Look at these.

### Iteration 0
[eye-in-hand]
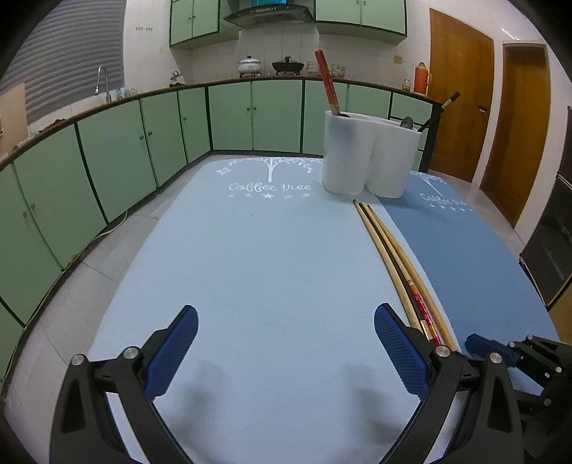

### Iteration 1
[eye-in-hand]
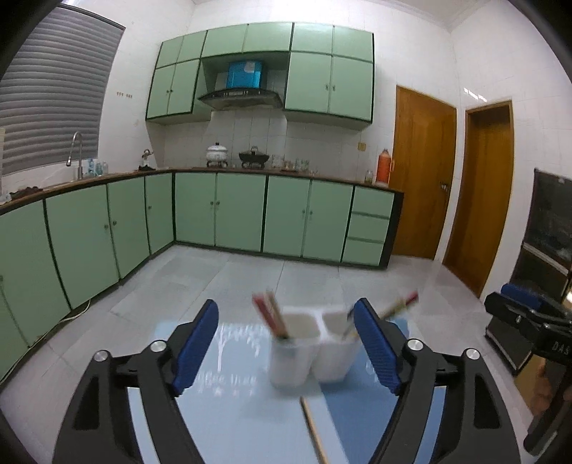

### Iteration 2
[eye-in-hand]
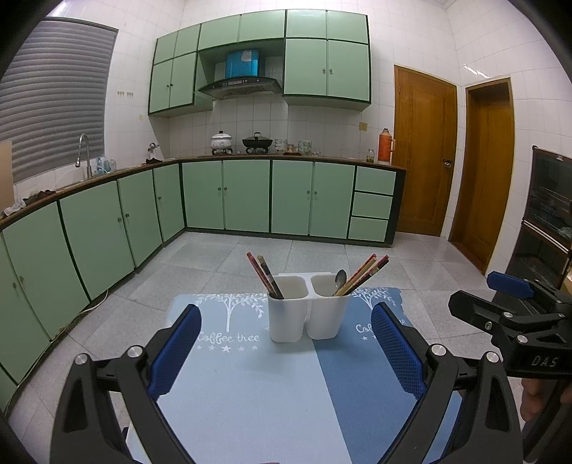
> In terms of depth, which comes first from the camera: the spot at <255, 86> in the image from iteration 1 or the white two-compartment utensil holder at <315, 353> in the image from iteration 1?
I'd say the white two-compartment utensil holder at <315, 353> in the image from iteration 1.
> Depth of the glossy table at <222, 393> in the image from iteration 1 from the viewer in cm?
Depth: 28.3 centimeters.
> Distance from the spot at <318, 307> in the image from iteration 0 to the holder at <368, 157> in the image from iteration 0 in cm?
About 23.3 centimeters apart.
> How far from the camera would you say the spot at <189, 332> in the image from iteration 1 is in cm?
Roughly 8.2 centimeters.
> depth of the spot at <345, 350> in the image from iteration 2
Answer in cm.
That's 38.7 centimeters.
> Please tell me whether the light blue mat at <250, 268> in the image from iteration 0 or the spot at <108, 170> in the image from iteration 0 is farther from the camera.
The spot at <108, 170> in the image from iteration 0 is deeper.
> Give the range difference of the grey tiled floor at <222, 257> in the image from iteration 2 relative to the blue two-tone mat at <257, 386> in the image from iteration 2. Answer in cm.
Just about 141.9 centimeters.
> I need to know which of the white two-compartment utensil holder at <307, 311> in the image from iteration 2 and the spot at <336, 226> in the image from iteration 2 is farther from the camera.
I'd go with the spot at <336, 226> in the image from iteration 2.
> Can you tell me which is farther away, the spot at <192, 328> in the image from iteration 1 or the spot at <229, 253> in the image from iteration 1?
I'd go with the spot at <229, 253> in the image from iteration 1.
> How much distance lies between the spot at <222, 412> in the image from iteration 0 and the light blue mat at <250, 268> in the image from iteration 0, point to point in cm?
It comes to 13.5 centimeters.
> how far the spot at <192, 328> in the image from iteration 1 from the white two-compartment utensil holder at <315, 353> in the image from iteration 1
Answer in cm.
Looks like 25.4 centimeters.
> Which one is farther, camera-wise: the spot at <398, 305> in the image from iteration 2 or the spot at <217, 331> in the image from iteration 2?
The farther one is the spot at <398, 305> in the image from iteration 2.
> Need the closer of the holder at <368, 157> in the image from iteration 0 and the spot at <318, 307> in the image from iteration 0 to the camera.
The spot at <318, 307> in the image from iteration 0, it seems.
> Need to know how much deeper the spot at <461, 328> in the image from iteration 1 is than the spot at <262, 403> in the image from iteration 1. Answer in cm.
The spot at <461, 328> in the image from iteration 1 is 84.8 centimeters farther back.
